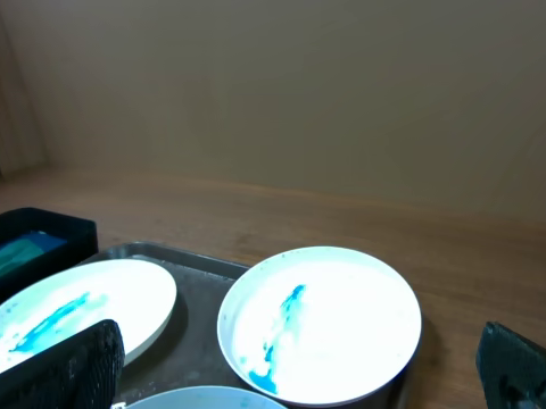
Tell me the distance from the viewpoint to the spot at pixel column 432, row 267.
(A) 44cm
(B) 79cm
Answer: A
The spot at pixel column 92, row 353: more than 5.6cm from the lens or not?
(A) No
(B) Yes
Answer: B
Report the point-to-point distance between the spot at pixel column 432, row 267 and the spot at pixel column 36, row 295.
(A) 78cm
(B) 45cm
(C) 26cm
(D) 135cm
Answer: B
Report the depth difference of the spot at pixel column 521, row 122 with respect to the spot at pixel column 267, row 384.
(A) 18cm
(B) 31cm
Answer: A
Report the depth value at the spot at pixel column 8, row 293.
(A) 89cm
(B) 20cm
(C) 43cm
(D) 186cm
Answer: C
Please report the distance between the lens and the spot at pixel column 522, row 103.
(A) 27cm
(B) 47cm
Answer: B
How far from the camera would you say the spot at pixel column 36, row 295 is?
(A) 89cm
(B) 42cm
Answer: B
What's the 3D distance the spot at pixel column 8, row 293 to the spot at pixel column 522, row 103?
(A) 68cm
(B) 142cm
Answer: A
